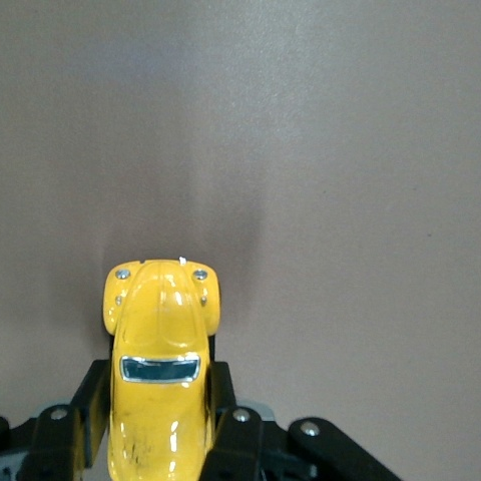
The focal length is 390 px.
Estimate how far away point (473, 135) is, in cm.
16.5
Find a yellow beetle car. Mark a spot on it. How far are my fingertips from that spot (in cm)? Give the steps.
Where the fingertips would meet: at (162, 383), depth ~ 16.4 cm
Yellow beetle car: at (161, 305), depth ~ 14.2 cm
Ahead = object depth - fingertip depth = 14.2 - 16.4 = -2.2 cm
Right of the fingertips ~ 0.1 cm
Down from the fingertips ~ -3.7 cm
Straight-line distance = sqrt(ahead**2 + right**2 + down**2) = sqrt((-2.2)**2 + 0.1**2 + (-3.7)**2) = 4.3 cm
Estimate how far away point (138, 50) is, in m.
0.160
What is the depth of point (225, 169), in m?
0.165
